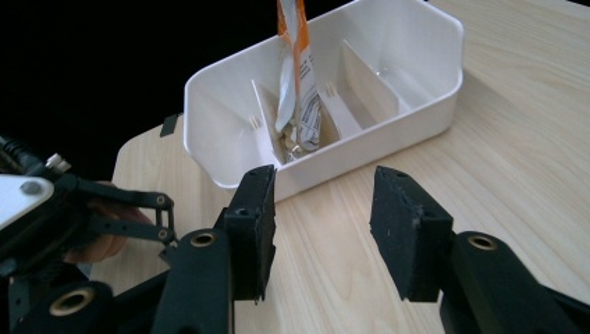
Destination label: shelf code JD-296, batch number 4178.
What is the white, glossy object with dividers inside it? A divided storage bin
Find the depth of the bin at (430, 84). Tell me briefly. 0.297 m or so.
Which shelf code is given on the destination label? The shelf code is JD-296.
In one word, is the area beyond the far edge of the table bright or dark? Dark
what is distance of the packet at (295, 68) to the camera
Tell me briefly. Close to 0.249 m.
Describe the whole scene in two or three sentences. A white container with several compartments sits on a pale wood-grain table, with an orange and white packet standing upright in it. Two black gripper jaws reach in from the bottom of the view. Part of another black device and a hand can be seen at the left.
